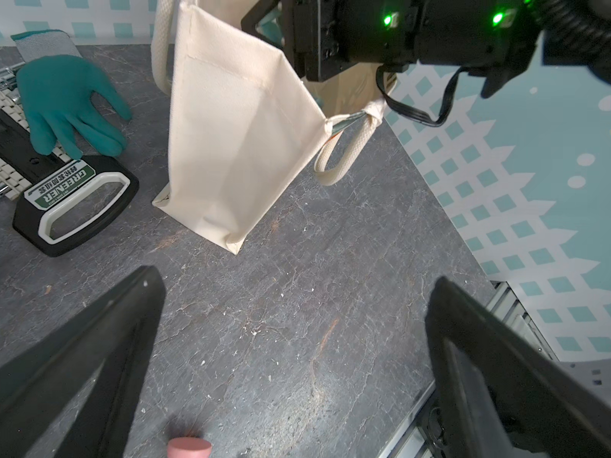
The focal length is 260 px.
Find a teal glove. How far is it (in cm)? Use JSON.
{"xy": [59, 81], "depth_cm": 31.4}
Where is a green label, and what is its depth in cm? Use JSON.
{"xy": [69, 178], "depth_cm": 30.2}
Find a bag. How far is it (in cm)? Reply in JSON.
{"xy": [250, 126], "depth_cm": 19.2}
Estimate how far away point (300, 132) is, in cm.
16.8
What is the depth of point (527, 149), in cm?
47.5
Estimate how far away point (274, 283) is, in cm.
38.6
